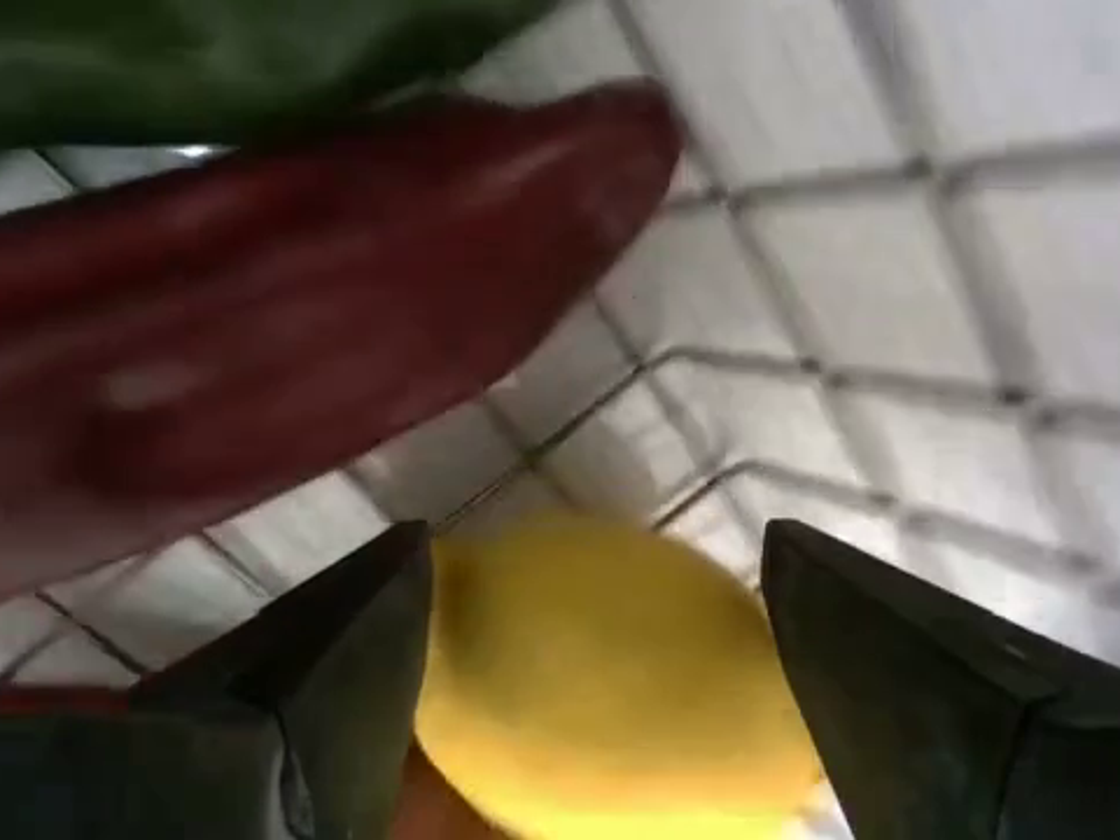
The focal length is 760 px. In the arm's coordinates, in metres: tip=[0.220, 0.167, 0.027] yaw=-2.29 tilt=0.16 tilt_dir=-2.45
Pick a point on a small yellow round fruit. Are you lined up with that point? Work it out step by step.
Small yellow round fruit: pixel (610, 726)
Where the gripper would land: (550, 454)
Error right in the picture ≈ -0.001 m
Error up in the picture ≈ -0.022 m
Picture right, in the arm's axes = (cos(yaw), sin(yaw)) = (cos(-2.29), sin(-2.29)) = (-0.659, -0.752)
Picture up, in the arm's axes = (-sin(yaw), cos(yaw)) = (0.752, -0.659)
Move = error right * picture right + error up * picture up = -0.001 * (-0.659, -0.752) + (-0.022) * (0.752, -0.659) = (-0.016, 0.015) m
Goal = tip + move = (0.220, 0.167) + (-0.016, 0.015) = (0.204, 0.182) m
Length of the move = sqrt((-0.016)^2 + 0.015^2) = 0.022 m
Lined up (within 0.02 m)? 0.022 >= 0.02, so no
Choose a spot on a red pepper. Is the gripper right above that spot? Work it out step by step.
Red pepper: pixel (171, 339)
Where the gripper would land: (550, 454)
Error right in the picture ≈ -0.057 m
Error up in the picture ≈ 0.033 m
Picture right, in the arm's axes = (cos(yaw), sin(yaw)) = (cos(-2.29), sin(-2.29)) = (-0.659, -0.752)
Picture up, in the arm's axes = (-sin(yaw), cos(yaw)) = (0.752, -0.659)
Move = error right * picture right + error up * picture up = -0.057 * (-0.659, -0.752) + 0.033 * (0.752, -0.659) = (0.062, 0.021) m
Goal = tip + move = (0.220, 0.167) + (0.062, 0.021) = (0.282, 0.188) m
Length of the move = sqrt(0.062^2 + 0.021^2) = 0.065 m
Lined up (within 0.02 m)? 0.065 >= 0.02, so no
